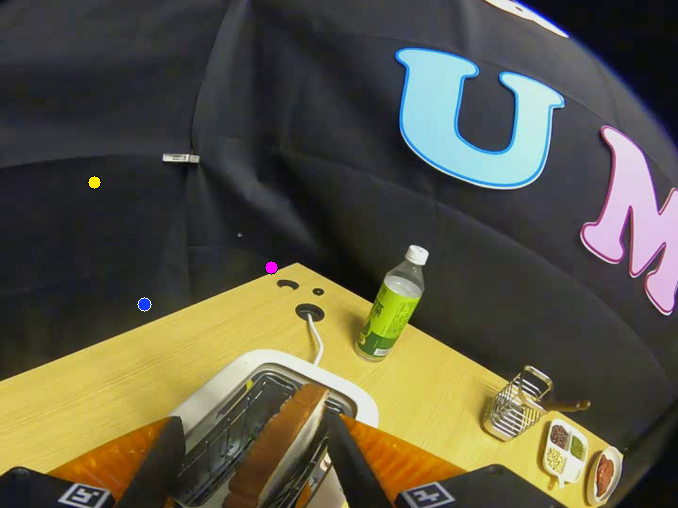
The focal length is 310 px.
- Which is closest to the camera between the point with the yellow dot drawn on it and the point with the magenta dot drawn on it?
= point with the yellow dot drawn on it
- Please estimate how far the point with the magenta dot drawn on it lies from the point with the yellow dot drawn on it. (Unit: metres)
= 0.525
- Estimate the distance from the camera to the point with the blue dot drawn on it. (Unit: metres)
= 0.731
